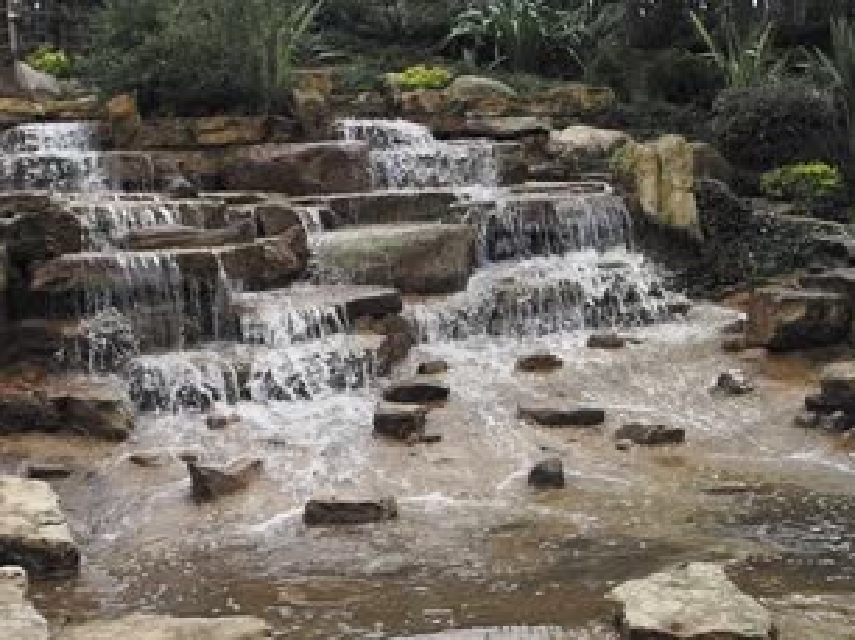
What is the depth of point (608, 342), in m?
10.19
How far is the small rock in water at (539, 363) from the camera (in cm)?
962.5
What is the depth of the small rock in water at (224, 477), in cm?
714.6
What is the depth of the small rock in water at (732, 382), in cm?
918.0
